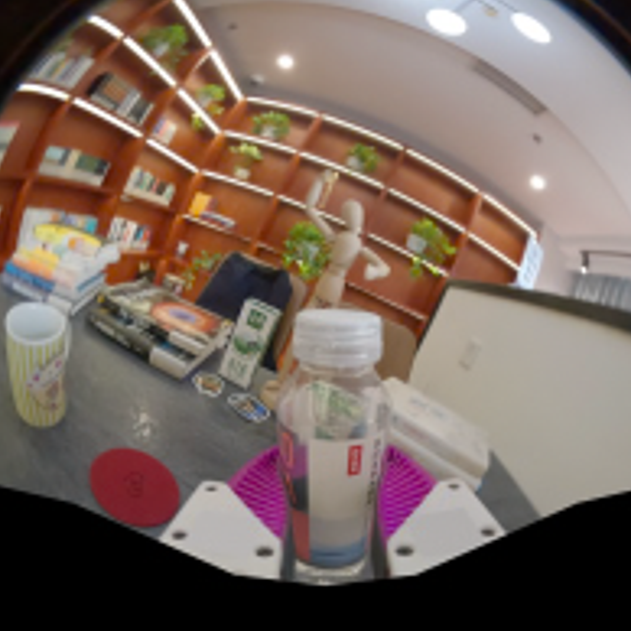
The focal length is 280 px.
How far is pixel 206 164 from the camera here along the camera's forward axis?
222.9 cm

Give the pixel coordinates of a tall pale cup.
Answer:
(37,362)

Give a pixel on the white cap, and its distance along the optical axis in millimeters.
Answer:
[339, 339], 97 millimeters

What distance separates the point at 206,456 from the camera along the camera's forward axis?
25.9 cm

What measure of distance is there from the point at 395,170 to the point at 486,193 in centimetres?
88.1

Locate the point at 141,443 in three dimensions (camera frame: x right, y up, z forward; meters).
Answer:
(-0.179, -0.127, 0.225)

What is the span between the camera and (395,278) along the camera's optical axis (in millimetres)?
2412

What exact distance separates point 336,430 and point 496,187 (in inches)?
111.83

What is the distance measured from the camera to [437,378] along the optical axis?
1032 mm

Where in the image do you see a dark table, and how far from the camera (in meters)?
(206, 427), 0.305 meters

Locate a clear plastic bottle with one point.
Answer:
(336, 437)

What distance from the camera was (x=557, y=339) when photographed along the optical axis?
0.476 meters

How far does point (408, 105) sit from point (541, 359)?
2.108 metres

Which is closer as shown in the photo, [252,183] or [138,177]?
[138,177]

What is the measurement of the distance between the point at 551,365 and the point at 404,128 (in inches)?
91.79

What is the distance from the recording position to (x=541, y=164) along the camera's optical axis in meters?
1.356

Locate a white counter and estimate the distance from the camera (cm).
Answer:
(548,372), 47.4 cm

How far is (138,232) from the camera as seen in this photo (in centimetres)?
200.7

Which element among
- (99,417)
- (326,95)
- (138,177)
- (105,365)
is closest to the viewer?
(99,417)

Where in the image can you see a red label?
(356,460)

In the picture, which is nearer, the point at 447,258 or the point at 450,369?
the point at 450,369

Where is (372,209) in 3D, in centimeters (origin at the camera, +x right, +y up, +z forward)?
(48.5, 92.2, 231.6)

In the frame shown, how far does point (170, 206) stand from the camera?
2391 mm
